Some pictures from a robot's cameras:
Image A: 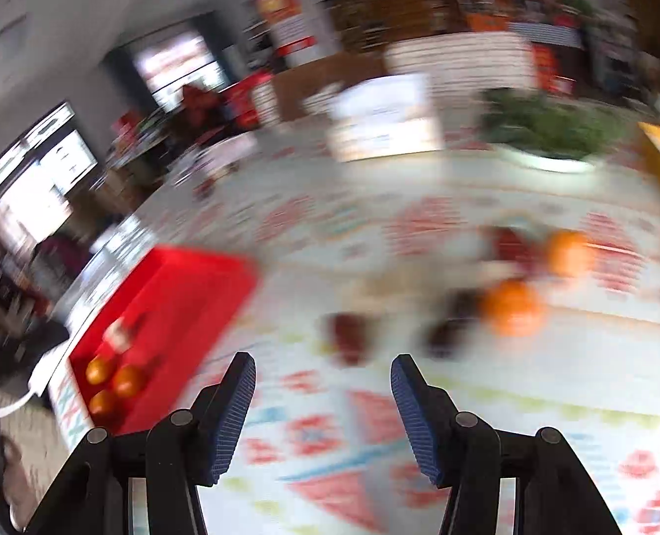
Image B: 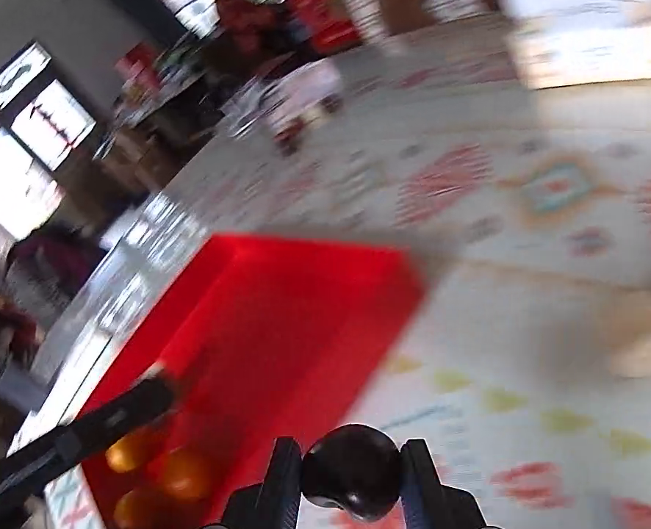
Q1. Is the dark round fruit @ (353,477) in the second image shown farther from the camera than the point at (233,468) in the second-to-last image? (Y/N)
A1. N

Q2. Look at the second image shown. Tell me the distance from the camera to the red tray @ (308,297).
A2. 311 millimetres

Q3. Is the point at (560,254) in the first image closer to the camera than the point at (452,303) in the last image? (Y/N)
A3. Y

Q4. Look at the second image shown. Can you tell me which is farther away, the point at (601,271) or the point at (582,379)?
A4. The point at (601,271)

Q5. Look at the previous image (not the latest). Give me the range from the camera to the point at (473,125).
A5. 398 millimetres

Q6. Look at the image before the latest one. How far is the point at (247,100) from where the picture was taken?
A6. 2490 millimetres

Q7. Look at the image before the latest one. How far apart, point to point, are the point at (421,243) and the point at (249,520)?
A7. 259 millimetres

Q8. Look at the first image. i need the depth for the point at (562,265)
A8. 171 millimetres

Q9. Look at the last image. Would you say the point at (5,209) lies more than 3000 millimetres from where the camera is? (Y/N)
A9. Y

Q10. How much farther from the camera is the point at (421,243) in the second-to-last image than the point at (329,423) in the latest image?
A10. 47 millimetres

